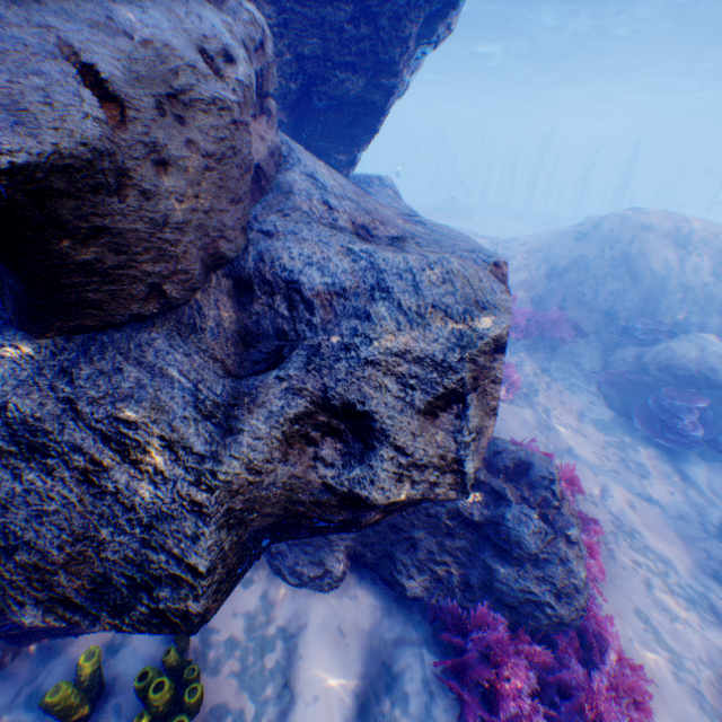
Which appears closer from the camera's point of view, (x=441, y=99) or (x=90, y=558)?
(x=90, y=558)

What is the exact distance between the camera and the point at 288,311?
2480 mm

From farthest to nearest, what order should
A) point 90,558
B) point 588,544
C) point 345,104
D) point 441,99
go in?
1. point 441,99
2. point 345,104
3. point 588,544
4. point 90,558

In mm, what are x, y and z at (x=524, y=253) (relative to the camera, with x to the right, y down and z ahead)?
(5422, -3584, 12008)

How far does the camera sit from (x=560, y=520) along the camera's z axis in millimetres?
3688

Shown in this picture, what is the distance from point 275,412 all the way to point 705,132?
290ft

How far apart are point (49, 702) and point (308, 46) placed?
665 centimetres

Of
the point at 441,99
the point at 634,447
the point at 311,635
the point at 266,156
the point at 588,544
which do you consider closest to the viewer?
the point at 311,635

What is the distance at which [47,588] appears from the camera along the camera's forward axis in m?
1.73

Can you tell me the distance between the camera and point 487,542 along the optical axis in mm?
3668

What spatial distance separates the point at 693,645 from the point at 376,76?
26.8 feet

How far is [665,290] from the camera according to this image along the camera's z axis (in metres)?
9.91

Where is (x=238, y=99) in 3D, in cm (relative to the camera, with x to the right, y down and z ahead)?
(-80, -170, 235)

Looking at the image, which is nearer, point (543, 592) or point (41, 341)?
point (41, 341)

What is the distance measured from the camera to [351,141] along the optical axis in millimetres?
6176

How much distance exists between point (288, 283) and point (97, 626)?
85.2 inches

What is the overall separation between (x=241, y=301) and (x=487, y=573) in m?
3.43

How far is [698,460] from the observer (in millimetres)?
7125

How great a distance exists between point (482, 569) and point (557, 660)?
99 centimetres

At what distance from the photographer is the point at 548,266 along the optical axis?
11.3m

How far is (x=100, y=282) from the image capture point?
1739 mm

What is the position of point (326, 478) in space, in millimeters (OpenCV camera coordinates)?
(-203, 696, 2133)

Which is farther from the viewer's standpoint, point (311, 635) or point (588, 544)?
point (588, 544)
